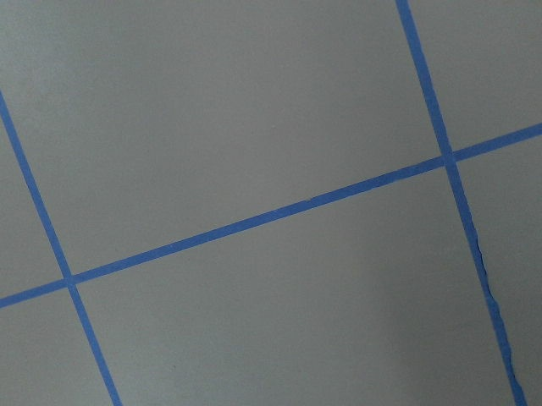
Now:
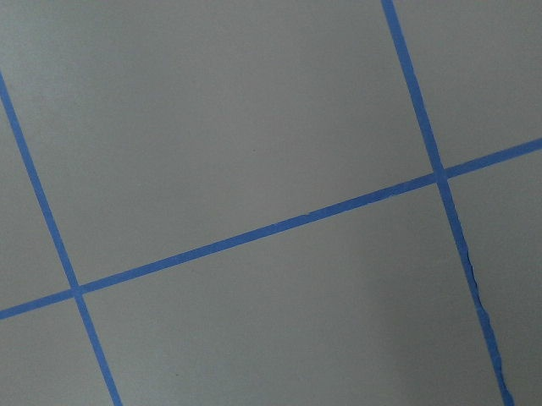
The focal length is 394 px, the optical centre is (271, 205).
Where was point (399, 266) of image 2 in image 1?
[405, 253]
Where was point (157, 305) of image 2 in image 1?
[153, 295]
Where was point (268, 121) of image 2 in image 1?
[268, 102]
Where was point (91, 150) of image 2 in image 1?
[82, 134]
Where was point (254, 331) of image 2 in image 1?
[254, 322]
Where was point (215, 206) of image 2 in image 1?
[213, 192]
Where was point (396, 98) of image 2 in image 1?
[403, 77]
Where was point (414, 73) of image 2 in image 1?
[422, 50]
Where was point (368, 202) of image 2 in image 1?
[373, 187]
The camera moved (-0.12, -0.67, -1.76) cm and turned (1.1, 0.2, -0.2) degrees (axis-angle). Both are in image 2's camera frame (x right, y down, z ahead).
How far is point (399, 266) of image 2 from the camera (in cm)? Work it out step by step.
Same point in image 1: (405, 253)
Lens distortion: small
Corrected for the turn = (405, 253) rotated by (-1.1, -0.2, 0.2) degrees = (404, 261)
Parallax in x = 404 - 399 = 5 px, too small to triangulate
Estimated depth: about 39.8 cm
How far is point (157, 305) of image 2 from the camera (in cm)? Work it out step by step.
Same point in image 1: (153, 295)
Lens distortion: small
Corrected for the turn = (153, 295) rotated by (-1.1, -0.2, 0.2) degrees = (151, 303)
Parallax in x = 151 - 157 = -6 px, too small to triangulate
Estimated depth: about 43.0 cm
